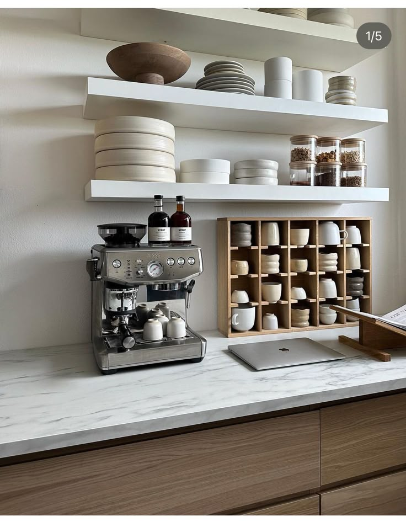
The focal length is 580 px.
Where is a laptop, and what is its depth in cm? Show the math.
Position in the image: (283, 352)
Edge pixels: (231, 352), (342, 353)
Size in the image = sqrt((342 - 231)**2 + (353 - 352)**2) = 111 px
Actual size ~ 32.3 cm
Depth = focal length * actual size / size in the image = 580 * 32.3 / 111 = 168.8 cm
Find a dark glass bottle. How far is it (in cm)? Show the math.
Position in the image: (159, 224)
Edge pixels: (158, 194), (159, 245)
Size in the image = sqrt((159 - 158)**2 + (245 - 194)**2) = 51 px
Actual size ~ 14.7 cm
Depth = focal length * actual size / size in the image = 580 * 14.7 / 51 = 167.2 cm
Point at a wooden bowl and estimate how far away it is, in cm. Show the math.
Position in the image: (149, 63)
Edge pixels: (107, 60), (190, 65)
Size in the image = sqrt((190 - 107)**2 + (65 - 60)**2) = 83 px
Actual size ~ 24.1 cm
Depth = focal length * actual size / size in the image = 580 * 24.1 / 83 = 168.4 cm
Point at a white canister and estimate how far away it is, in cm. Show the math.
Position in the image: (308, 85)
Edge pixels: (298, 70), (320, 102)
Size in the image = sqrt((320 - 298)**2 + (102 - 70)**2) = 39 px
Actual size ~ 12.3 cm
Depth = focal length * actual size / size in the image = 580 * 12.3 / 39 = 182.9 cm
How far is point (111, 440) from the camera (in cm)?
131.3
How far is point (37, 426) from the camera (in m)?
1.279
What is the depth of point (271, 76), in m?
1.827
